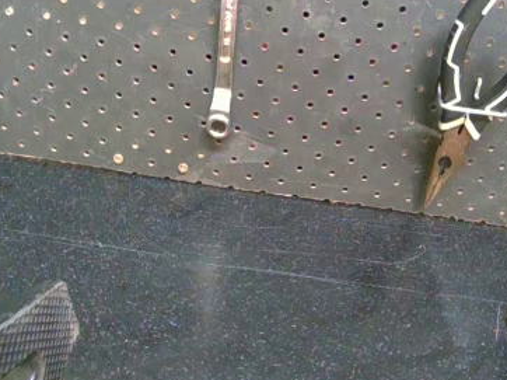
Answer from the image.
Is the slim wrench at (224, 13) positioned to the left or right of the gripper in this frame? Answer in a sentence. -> The lateral correction needed for the slim wrench at (224, 13) is to the left.
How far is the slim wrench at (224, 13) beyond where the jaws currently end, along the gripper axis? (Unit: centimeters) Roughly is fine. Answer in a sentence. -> Along the tool axis, the slim wrench at (224, 13) sits beyond the tool tip by 24 centimeters.
